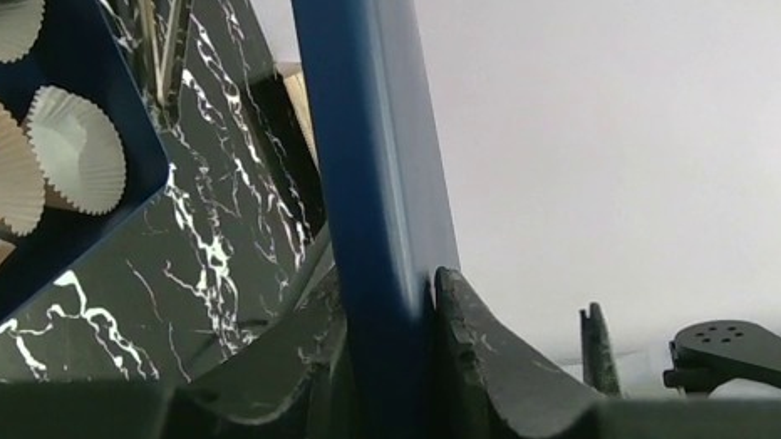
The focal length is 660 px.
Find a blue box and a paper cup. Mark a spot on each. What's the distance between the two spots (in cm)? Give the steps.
Blue box: at (76, 57), depth ≈ 39.6 cm
Paper cup: at (76, 141), depth ≈ 40.0 cm
Offset in the image plane ≈ 5.1 cm
Depth offset = 40.0 - 39.6 = 0.4 cm
Distance = √(offset in the image plane² + depth offset²) = √(5.1² + 0.4²) = 5.1 cm
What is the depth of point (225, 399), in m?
0.07
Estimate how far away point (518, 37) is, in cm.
71.7
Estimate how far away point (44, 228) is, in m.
0.36
